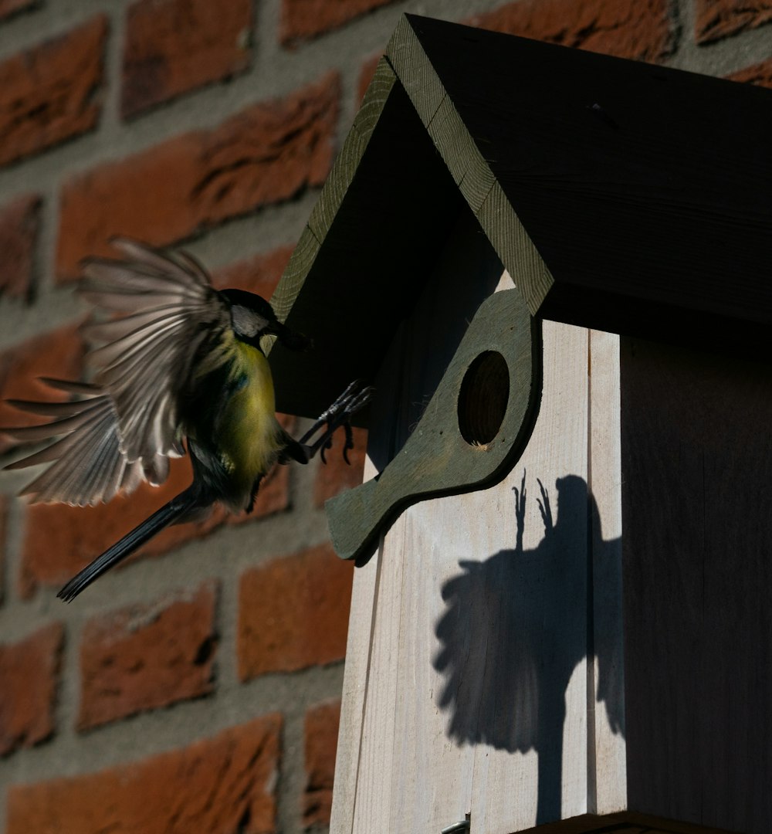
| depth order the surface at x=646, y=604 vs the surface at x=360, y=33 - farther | the surface at x=360, y=33 |
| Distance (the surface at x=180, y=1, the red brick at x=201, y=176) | 0.15 meters |
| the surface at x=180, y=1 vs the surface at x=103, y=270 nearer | the surface at x=103, y=270 |
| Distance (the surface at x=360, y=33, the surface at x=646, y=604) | 0.62 meters |
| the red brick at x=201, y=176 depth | 1.74 meters |
